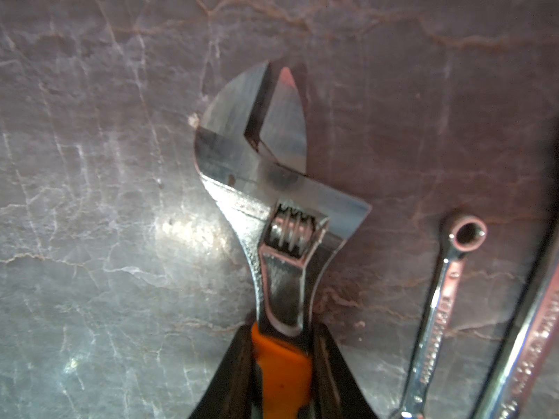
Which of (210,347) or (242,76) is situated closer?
(242,76)

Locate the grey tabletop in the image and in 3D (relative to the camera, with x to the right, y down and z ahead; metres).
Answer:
(58, 217), at (-0.083, 0.003, 0.089)

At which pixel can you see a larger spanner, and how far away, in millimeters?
(547, 290), 86 millimeters

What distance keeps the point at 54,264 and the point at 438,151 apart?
14.8 cm

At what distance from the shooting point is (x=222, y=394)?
6.3cm

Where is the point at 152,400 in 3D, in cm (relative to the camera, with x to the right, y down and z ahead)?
(-5.8, 8.1, 10.8)

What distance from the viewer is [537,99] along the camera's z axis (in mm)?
74

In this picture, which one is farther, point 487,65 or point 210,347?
point 210,347

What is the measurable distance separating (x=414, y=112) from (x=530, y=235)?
0.061 m

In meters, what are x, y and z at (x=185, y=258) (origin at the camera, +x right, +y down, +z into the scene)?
(-0.036, 0.018, 0.091)

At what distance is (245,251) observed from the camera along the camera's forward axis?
0.272 feet

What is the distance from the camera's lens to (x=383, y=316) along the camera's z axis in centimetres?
9.3

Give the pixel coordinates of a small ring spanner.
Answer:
(436,308)

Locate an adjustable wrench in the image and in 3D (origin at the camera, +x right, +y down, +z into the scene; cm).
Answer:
(268, 174), at (-0.4, -1.1, 7.9)

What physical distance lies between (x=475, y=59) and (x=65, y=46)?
0.424ft

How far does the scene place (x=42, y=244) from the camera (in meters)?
0.091

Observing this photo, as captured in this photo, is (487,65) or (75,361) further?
(75,361)

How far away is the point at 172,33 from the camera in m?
0.073

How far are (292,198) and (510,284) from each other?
0.089 meters

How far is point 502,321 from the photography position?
0.303 ft

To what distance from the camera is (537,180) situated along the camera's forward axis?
0.079 meters
